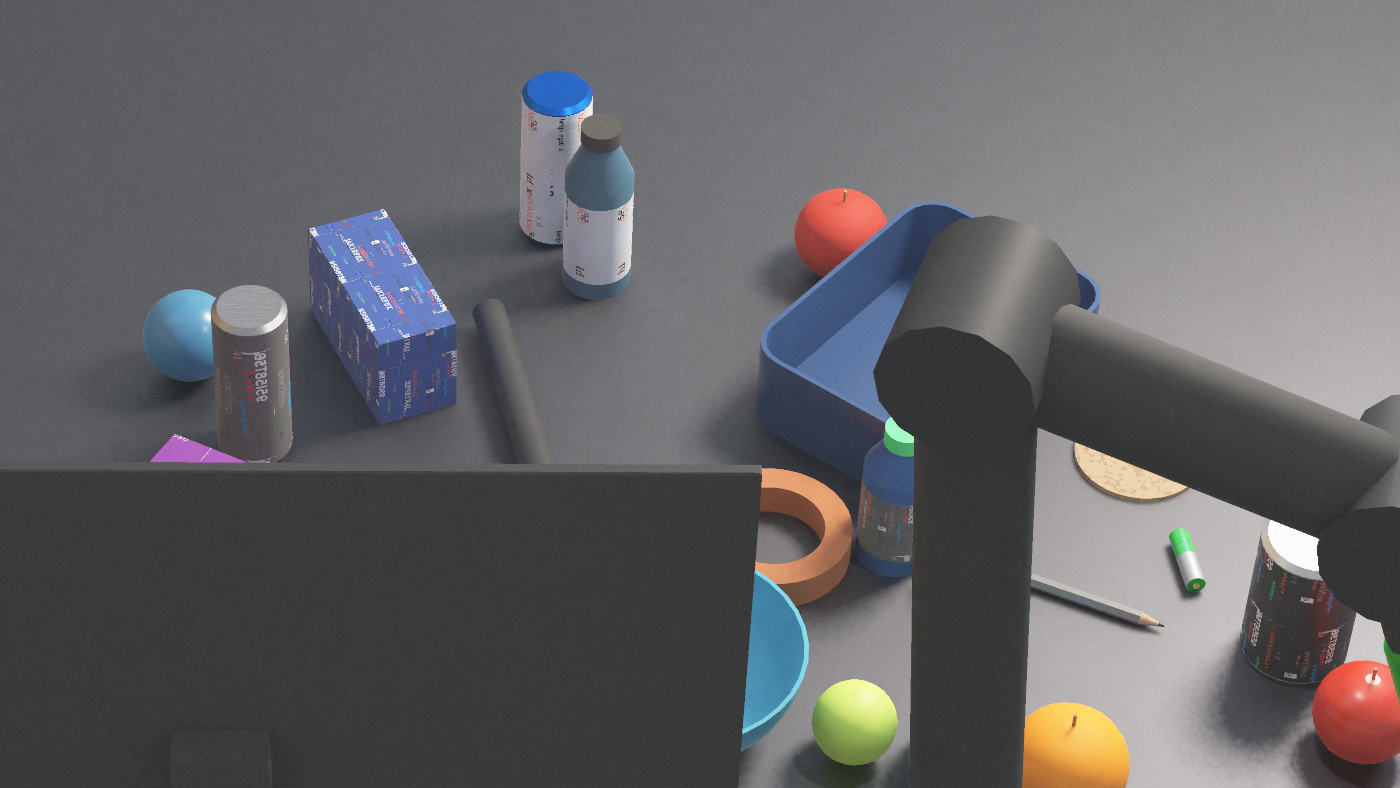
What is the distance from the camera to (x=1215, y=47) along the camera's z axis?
3.138 meters

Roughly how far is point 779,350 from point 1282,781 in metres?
0.499

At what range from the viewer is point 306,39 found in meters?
3.092

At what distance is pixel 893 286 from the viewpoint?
289.8 cm

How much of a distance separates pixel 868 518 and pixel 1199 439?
2.520 ft

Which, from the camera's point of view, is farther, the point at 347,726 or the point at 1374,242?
the point at 1374,242

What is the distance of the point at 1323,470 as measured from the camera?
1.909 m

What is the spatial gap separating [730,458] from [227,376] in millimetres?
367

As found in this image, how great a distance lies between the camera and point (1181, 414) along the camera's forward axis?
1895mm

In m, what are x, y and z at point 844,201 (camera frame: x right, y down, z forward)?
(0.108, -0.144, 2.869)

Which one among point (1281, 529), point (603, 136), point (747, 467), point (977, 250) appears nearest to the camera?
point (977, 250)

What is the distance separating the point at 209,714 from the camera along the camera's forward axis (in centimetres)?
216.4

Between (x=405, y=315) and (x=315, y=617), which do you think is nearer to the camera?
(x=315, y=617)

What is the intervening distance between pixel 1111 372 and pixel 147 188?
1.241 meters

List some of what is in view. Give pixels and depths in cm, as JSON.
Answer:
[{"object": "ball", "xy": [854, 722], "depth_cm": 250.8}]

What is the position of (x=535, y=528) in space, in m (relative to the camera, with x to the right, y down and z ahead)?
(-0.089, 0.073, 2.073)

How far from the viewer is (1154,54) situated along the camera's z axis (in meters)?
3.127

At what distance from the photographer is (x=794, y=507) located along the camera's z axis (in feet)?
8.890
